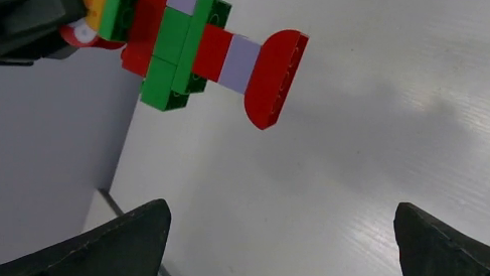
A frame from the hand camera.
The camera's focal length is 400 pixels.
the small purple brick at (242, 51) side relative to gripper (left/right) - left
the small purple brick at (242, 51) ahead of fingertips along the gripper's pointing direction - 12 centimeters
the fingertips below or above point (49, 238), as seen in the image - above
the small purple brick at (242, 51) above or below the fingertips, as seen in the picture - above
